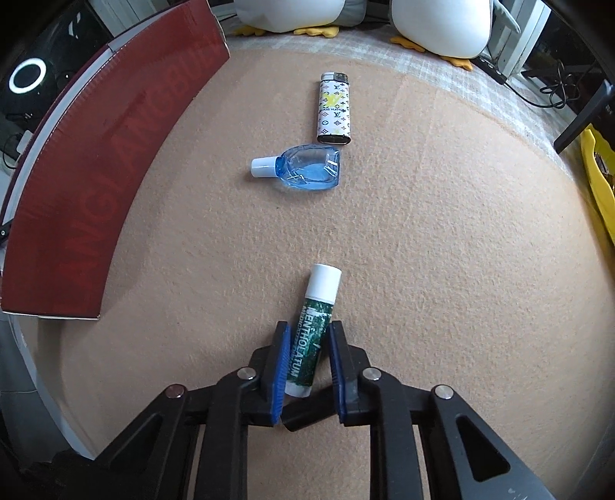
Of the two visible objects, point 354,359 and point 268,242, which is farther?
point 268,242

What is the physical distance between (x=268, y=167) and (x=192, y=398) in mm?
129

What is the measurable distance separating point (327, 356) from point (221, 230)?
100 mm

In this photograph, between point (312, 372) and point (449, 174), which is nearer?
point (312, 372)

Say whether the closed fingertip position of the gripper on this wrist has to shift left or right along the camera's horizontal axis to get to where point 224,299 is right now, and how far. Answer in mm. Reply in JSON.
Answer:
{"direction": "left", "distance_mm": 51}

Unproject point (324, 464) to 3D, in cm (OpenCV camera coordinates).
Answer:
(1.0, 12.5, 11.2)

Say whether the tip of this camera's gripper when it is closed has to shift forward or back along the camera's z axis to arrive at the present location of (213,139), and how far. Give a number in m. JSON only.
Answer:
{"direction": "forward", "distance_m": 0.030}

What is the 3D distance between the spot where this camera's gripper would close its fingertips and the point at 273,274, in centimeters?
3.9

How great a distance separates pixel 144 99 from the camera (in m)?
0.121

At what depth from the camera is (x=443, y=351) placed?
119 mm

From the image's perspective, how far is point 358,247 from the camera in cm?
13.4

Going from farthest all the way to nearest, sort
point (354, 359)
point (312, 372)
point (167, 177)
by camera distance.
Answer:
point (167, 177) > point (312, 372) > point (354, 359)

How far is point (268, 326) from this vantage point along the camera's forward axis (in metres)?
0.131

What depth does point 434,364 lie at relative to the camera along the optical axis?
4.65 inches

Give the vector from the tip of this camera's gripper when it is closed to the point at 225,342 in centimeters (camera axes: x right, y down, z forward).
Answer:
(-5.0, 0.9, 0.2)

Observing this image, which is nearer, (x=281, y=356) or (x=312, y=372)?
(x=281, y=356)

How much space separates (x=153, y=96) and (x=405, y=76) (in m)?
0.229

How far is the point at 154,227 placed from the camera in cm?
15.1

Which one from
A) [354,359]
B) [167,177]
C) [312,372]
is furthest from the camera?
[167,177]

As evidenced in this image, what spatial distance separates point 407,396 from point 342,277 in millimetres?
76

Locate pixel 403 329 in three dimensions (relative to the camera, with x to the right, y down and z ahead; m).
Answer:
(0.054, 0.035, 0.124)

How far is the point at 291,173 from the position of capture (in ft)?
0.450

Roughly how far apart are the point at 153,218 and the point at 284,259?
11.2 cm

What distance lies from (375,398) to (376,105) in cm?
19.6

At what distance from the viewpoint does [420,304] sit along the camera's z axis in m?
0.125

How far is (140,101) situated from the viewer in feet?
0.387

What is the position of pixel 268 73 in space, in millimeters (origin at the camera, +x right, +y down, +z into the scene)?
(-38, -187, 172)
